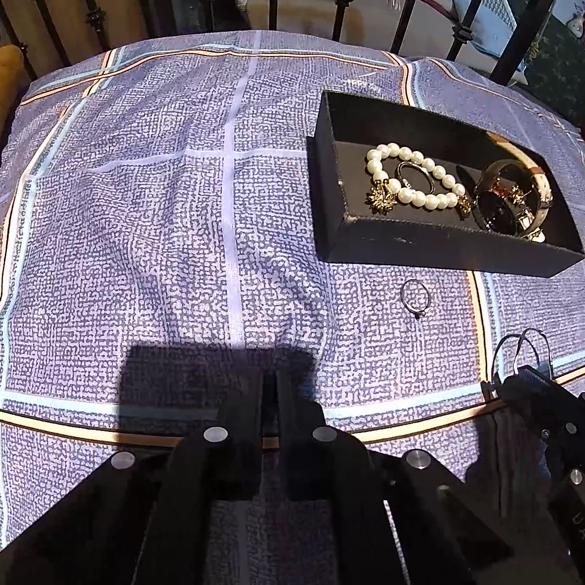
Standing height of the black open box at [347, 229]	4.1 cm
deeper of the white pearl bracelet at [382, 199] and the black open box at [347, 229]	the white pearl bracelet
